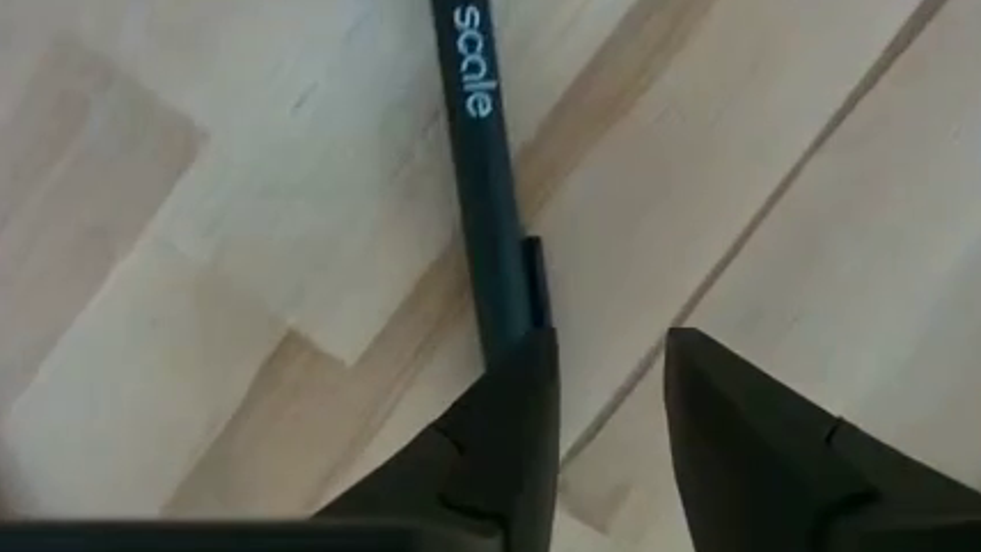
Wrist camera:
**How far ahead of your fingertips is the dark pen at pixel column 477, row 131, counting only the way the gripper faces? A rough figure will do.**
3 centimetres

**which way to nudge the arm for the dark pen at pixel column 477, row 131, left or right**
left

